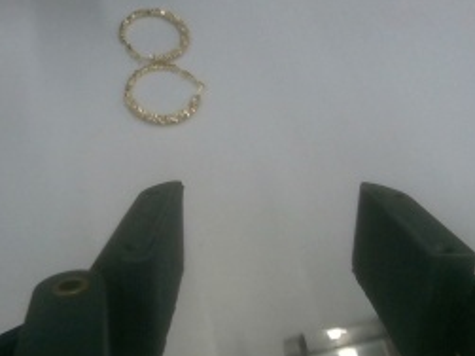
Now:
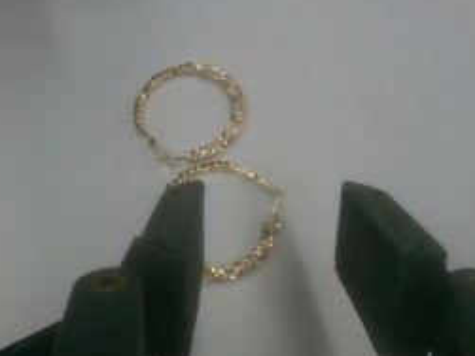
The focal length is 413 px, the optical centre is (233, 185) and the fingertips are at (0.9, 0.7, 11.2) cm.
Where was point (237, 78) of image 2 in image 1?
[187, 23]
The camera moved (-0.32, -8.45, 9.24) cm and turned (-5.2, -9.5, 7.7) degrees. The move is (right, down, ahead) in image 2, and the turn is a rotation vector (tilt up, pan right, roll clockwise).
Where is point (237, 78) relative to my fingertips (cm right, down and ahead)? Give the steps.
In image 1: (187, 23)
Lens distortion: small
Without the rotation = (187, 23) rotated by (5.2, 9.5, -7.7) degrees = (231, -17)
Disparity in y = -17 - 78 = -95 px
Pixels from centre = -17 - 185 = -202 px
Depth = (focal length * move down - pixels from centre * move ahead) / disparity = (413 * (-8.45) - (-202) * 9.24) / (-95) = (-3489.85 - (-1866.48)) / (-95) = -1623.37 / (-95) = 17.1 cm
Right of the camera = (x - centre x) * depth / focal length = (237 - 233) * 17.1 / 413 = 0.2 cm
Down from the camera = (y - centre y) * depth / focal length = (78 - 185) * 17.1 / 413 = -4.4 cm
Offset = (right, down, depth) - fingertips = (0.2, -4.4, 17.1) - (0.9, 0.7, 11.2) = (-0.7, -5.1, 5.9) cm
Would the fingertips close on that exact spot? no
